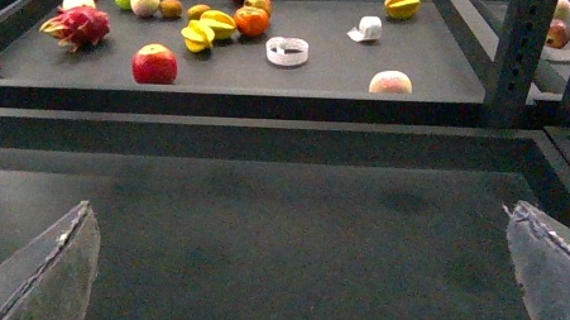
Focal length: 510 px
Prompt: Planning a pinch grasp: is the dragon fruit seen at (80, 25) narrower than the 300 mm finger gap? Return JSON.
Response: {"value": true}

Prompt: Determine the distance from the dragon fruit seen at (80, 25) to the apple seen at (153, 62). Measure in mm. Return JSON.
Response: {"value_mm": 289}

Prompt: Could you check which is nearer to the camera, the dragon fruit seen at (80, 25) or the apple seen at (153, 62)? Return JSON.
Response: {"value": "apple"}

